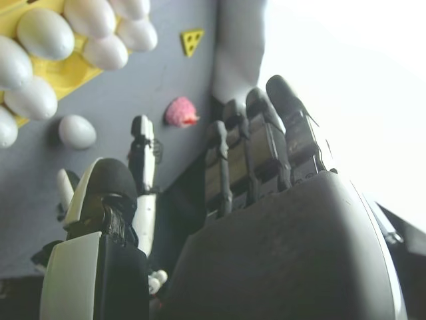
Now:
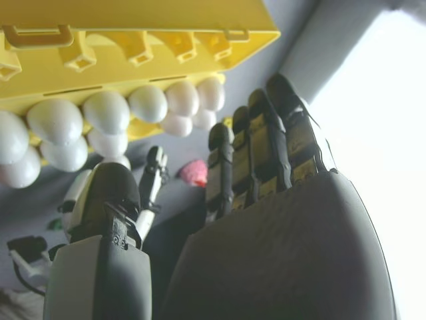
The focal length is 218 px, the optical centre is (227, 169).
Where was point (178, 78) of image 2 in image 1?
out of view
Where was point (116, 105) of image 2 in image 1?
[2, 49]
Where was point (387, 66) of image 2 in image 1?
out of view
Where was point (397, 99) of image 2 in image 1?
out of view
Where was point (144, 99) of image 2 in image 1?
[34, 30]
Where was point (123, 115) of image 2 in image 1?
[18, 59]
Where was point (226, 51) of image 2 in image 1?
out of view
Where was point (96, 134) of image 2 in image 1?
[12, 96]
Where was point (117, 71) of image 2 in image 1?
out of view
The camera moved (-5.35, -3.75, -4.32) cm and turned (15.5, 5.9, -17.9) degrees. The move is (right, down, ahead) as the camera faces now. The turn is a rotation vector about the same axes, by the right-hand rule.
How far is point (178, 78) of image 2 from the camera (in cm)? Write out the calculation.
Match in image 1: out of view, so can't triangulate
Depth ≈ 25.5 cm
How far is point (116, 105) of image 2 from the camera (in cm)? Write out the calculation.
Match in image 1: (2, 49)
Lens distortion: too large to triangulate
Depth ≈ 21.7 cm
